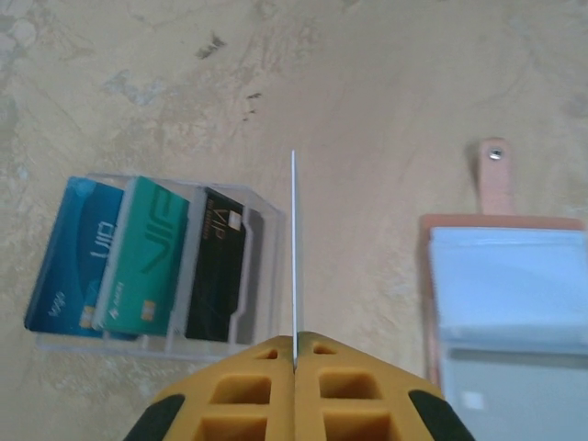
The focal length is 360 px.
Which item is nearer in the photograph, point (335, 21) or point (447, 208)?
point (447, 208)

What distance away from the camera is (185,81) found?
1.057ft

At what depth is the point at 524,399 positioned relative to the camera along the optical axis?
0.658 feet

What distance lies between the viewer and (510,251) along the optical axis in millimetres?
229

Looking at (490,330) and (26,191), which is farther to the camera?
(26,191)

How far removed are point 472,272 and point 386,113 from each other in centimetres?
13.9

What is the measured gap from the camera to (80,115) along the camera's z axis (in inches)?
12.59

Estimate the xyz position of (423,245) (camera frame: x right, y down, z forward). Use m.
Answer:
(0.091, 0.019, 0.246)

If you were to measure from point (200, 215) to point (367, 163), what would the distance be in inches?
5.25

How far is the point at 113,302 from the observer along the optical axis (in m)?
0.186

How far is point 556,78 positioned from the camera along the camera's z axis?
284mm

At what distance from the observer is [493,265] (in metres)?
0.228

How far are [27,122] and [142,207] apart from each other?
0.207 m

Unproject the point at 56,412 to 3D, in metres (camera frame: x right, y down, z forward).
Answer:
(-0.152, 0.126, 0.230)

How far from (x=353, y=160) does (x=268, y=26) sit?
16.5 centimetres

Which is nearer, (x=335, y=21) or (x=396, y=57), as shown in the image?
(x=396, y=57)

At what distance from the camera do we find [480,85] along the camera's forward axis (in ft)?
0.948
